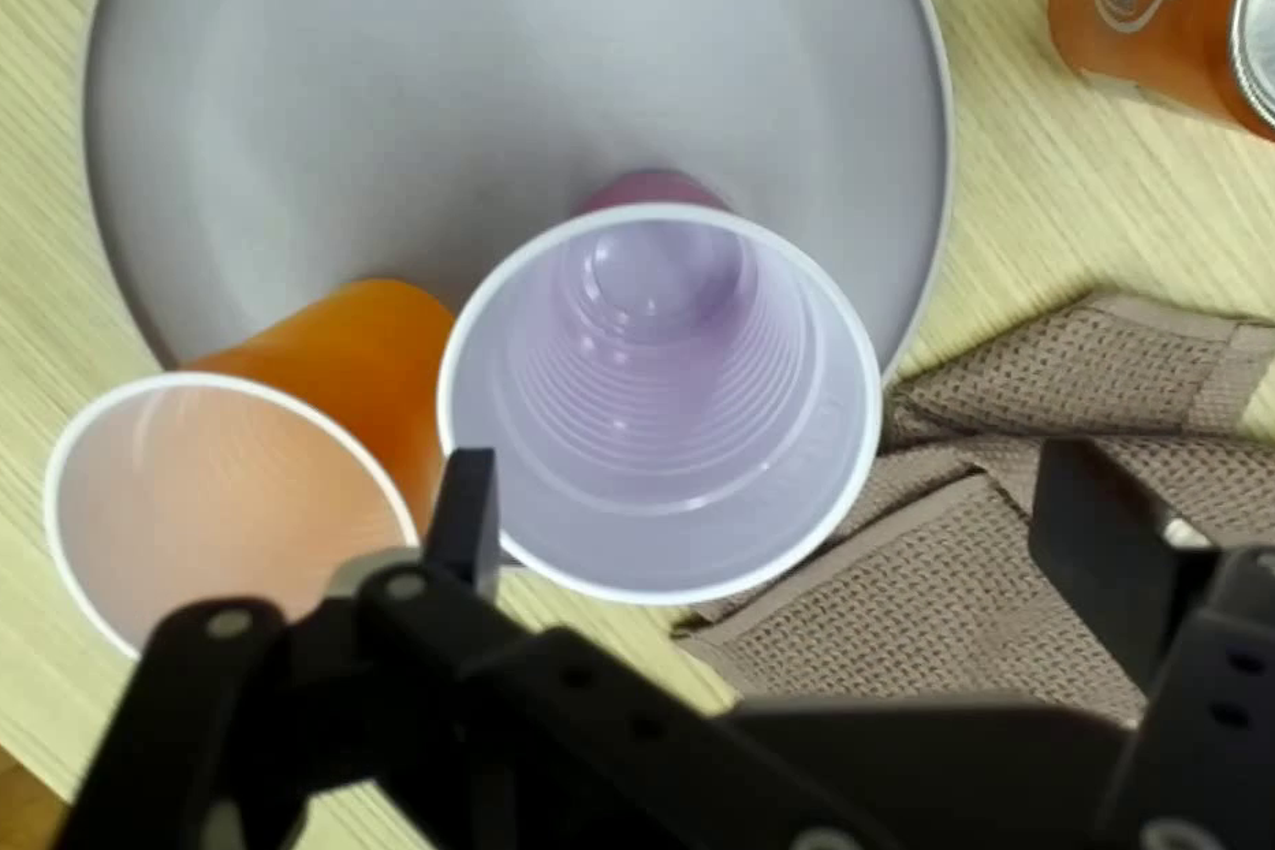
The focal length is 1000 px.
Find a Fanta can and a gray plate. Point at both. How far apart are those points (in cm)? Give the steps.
Fanta can: pixel (1267, 26), depth ≈ 18.6 cm
Gray plate: pixel (461, 26), depth ≈ 29.5 cm
Offset in the image plane ≈ 16.7 cm
Depth offset = 29.5 - 18.6 = 10.9 cm
Distance = √(offset in the image plane² + depth offset²) = √(16.7² + 10.9²) = 19.9 cm
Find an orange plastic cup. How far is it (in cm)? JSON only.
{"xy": [222, 492], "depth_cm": 28.4}
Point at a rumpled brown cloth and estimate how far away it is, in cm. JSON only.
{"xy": [953, 586], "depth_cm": 33.0}
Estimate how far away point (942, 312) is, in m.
0.314
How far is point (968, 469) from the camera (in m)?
0.319
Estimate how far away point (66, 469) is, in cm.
23.8
